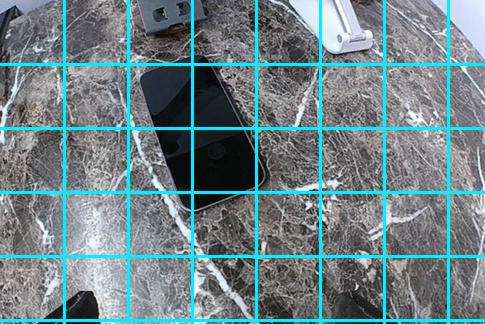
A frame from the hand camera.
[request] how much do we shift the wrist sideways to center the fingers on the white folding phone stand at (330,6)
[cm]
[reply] It's 13.6cm to the right.
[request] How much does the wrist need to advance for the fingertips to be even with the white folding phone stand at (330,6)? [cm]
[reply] 27.4cm along the approach axis.
